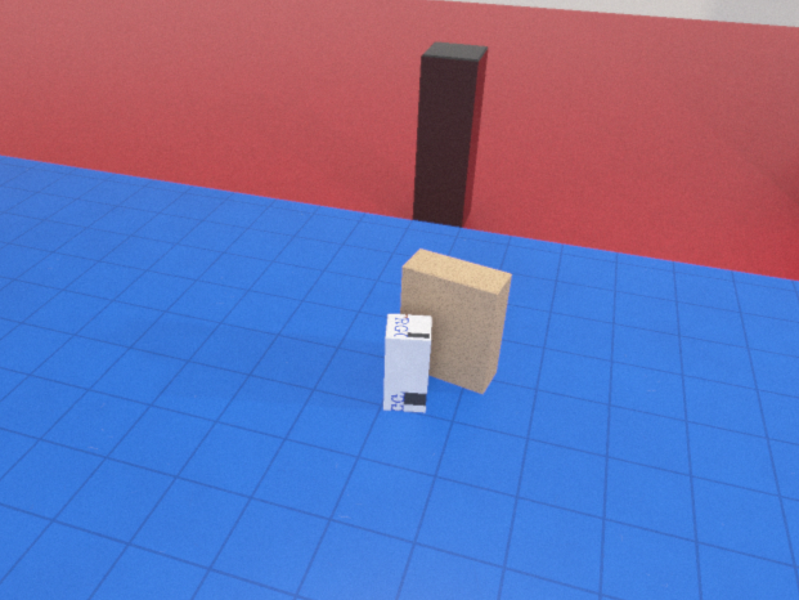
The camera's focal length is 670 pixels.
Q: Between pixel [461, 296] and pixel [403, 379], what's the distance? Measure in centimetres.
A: 5.9 cm
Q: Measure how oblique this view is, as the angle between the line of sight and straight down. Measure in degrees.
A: 56 degrees
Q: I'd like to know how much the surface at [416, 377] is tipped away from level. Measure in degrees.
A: 90 degrees
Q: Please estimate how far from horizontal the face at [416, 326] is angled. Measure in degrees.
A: 0 degrees
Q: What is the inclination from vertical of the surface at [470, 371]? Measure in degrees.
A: 0 degrees
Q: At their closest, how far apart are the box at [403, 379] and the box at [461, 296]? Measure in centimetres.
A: 1.1 cm
